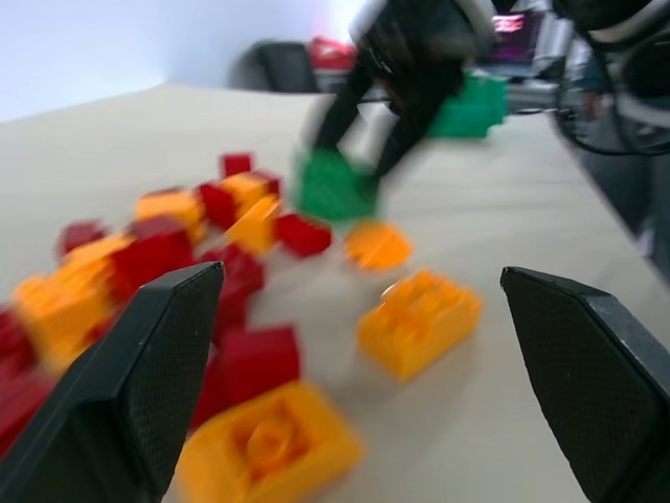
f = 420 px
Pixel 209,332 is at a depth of 3.7in.
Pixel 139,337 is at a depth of 2.5in.
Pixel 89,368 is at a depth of 2.3in.
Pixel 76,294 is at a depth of 7.7in.
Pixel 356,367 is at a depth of 8.1in.
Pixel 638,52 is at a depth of 10.7in.
